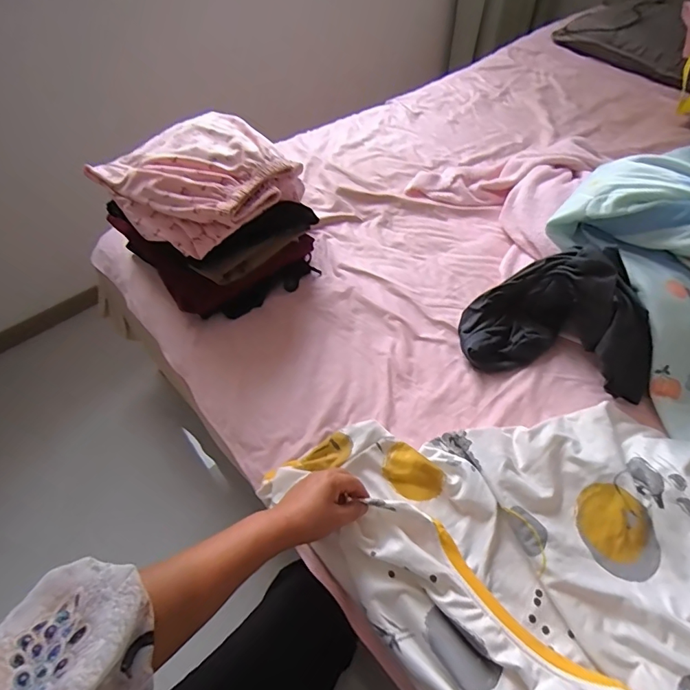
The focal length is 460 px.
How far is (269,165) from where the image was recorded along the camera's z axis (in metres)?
0.696

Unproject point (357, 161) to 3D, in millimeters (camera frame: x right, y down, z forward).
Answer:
(28, -404, 1010)

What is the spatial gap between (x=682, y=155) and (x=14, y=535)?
190.2cm

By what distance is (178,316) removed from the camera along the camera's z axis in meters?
0.799

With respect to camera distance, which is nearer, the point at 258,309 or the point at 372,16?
the point at 258,309

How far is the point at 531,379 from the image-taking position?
67.5 cm

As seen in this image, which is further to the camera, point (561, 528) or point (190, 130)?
point (190, 130)

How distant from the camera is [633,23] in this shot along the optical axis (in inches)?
52.16

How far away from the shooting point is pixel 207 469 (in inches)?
64.05

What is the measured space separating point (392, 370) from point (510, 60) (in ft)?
3.880

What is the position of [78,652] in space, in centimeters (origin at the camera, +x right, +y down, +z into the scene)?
(-18.3, 21.1, 31.4)

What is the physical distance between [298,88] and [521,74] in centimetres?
65.5

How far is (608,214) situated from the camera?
2.226ft

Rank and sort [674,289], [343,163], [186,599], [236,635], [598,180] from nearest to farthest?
[186,599] → [236,635] → [674,289] → [598,180] → [343,163]

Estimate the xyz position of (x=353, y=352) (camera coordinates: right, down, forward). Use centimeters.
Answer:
(1.4, 1.2, 72.0)

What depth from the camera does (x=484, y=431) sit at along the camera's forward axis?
61.8cm

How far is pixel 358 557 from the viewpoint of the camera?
0.535 metres

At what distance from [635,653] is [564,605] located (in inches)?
2.83

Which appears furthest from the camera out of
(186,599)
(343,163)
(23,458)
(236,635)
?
(23,458)

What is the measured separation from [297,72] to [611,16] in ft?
3.068

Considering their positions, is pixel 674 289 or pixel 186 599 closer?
pixel 186 599

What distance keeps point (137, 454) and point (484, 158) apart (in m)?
1.397

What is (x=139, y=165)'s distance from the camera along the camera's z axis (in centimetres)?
68.3
